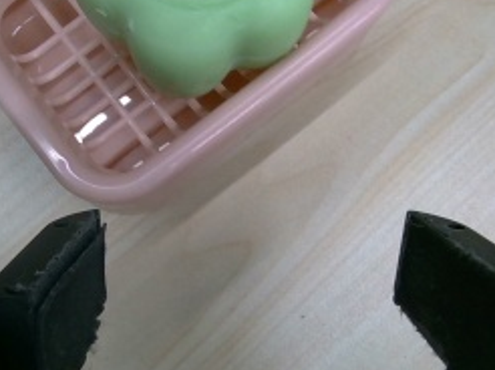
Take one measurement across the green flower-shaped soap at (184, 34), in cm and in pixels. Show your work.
Real span ≈ 5.3 cm
Edge pixels: (105, 34), (300, 34)
Span in pixels = 300 - 105 = 195 px
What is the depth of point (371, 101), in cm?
16.0
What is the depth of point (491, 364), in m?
0.071
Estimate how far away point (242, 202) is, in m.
0.157
